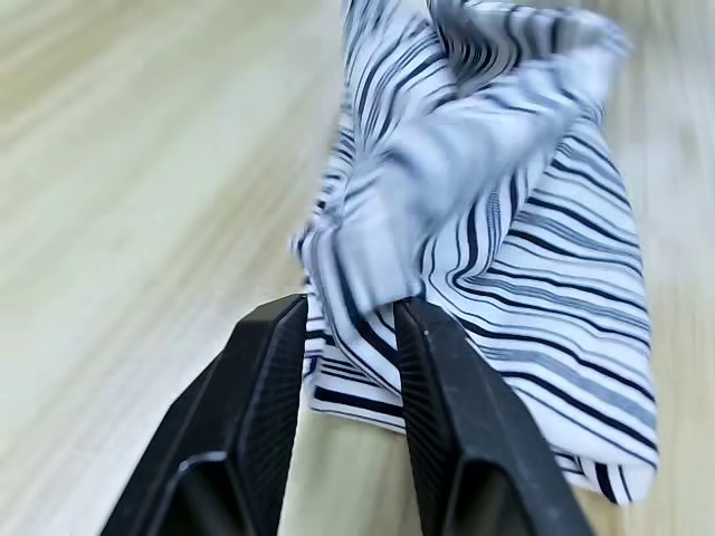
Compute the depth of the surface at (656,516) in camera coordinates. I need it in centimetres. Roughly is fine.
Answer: 11
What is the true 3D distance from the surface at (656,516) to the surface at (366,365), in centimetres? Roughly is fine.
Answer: 11
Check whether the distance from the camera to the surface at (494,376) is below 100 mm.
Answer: yep
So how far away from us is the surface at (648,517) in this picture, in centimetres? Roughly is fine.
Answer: 11
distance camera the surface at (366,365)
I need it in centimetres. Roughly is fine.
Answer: 11
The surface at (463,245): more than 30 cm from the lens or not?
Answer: nope
